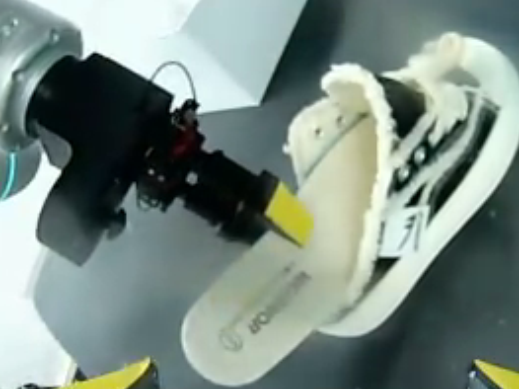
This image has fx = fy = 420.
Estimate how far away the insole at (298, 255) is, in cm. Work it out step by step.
Real span: about 6.3 cm
Edges: (272, 233), (346, 298)
Span in pixels = sqrt((346 - 272)^2 + (298 - 233)^2) = 98 px
Distance = focal length * real span / span in pixels = 420 * 6.3 / 98 = 27.0 cm
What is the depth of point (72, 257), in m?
0.21
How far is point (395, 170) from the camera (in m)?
0.24
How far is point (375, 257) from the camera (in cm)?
27.1
